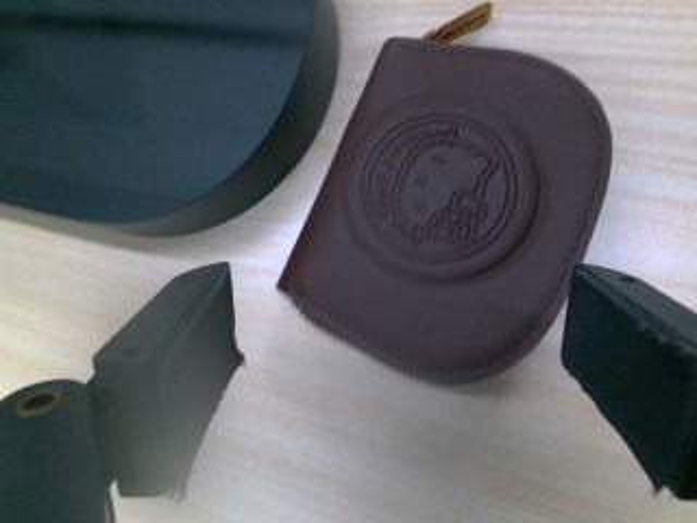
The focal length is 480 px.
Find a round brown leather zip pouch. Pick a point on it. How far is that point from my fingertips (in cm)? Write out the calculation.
Where the fingertips would meet: pixel (394, 288), depth ~ 11.2 cm
Round brown leather zip pouch: pixel (443, 245), depth ~ 14.6 cm
Forward = object depth - fingertip depth = 14.6 - 11.2 = 3.4 cm
Right of the fingertips ~ 1.8 cm
Down from the fingertips ~ -1.1 cm
Distance = sqrt(forward**2 + right**2 + down**2) = sqrt(3.4**2 + 1.8**2 + (-1.1)**2) = 4.0 cm
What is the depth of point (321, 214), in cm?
15.7
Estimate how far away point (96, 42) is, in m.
0.22
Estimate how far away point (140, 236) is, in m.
0.20
